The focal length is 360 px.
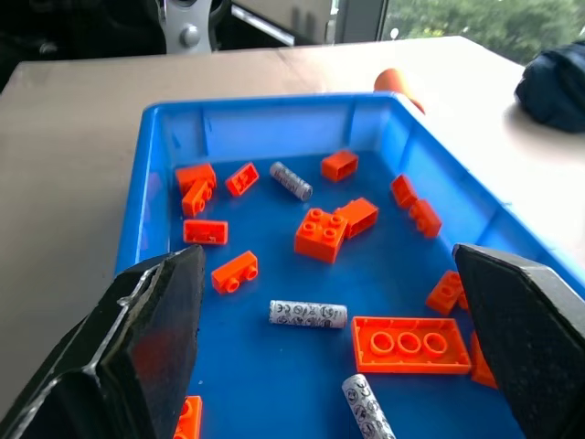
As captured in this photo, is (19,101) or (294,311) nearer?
(294,311)

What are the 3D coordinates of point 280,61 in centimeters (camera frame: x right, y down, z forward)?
(-1.2, -24.8, 56.6)

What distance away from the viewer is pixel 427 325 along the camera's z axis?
0.21m

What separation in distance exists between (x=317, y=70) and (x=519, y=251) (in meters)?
0.42

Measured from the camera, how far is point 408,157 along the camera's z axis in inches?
12.28

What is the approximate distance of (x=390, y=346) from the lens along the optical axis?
0.20m

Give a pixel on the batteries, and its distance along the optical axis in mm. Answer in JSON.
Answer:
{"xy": [308, 314], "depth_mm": 215}

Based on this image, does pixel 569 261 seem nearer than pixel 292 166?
Yes

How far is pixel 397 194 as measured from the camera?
310 mm

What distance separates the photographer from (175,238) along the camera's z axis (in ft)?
0.89

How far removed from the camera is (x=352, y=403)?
0.18 m

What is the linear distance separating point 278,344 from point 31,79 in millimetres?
531

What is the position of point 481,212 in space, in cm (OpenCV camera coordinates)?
(12.8, -0.5, 23.7)

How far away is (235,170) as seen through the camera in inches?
12.94

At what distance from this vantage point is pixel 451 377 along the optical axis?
0.653 ft

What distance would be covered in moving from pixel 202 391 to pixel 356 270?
0.13m

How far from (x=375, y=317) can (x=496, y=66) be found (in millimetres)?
566

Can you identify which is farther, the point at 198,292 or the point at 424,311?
the point at 424,311
